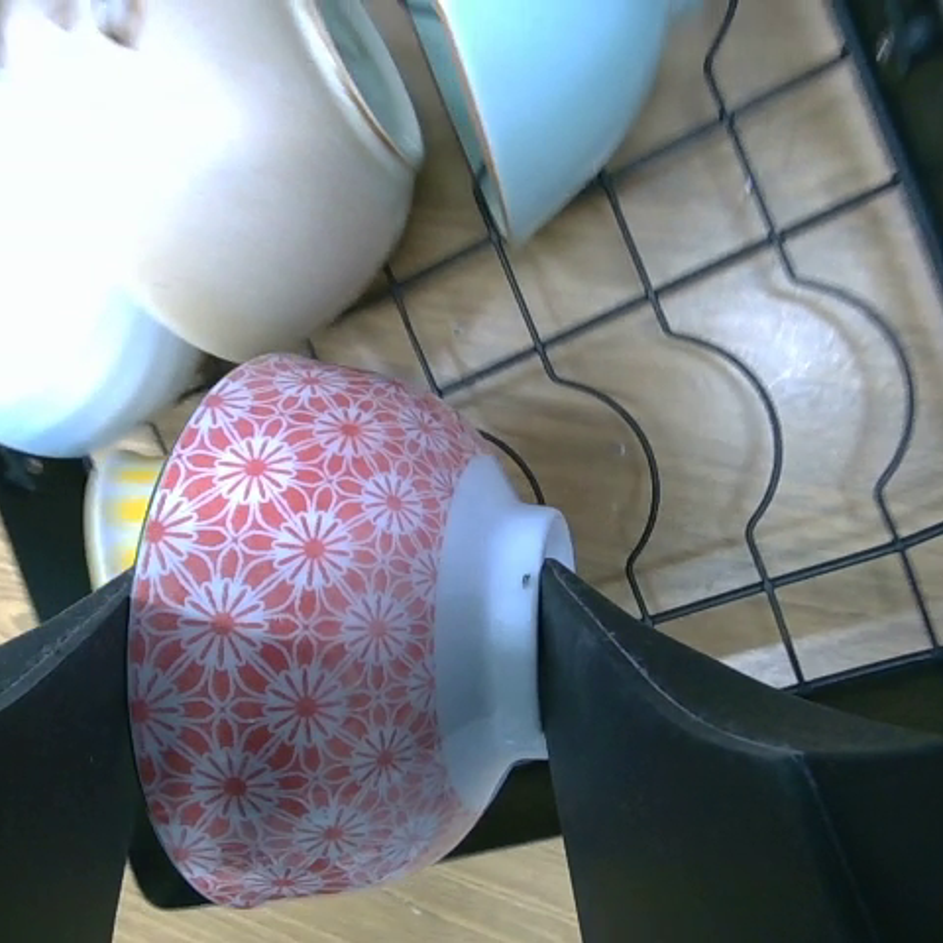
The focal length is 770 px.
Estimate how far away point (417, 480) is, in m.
0.13
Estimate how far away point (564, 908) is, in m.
0.28
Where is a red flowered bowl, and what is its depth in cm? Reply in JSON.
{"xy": [336, 708], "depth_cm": 11.8}
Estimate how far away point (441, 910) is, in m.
0.30
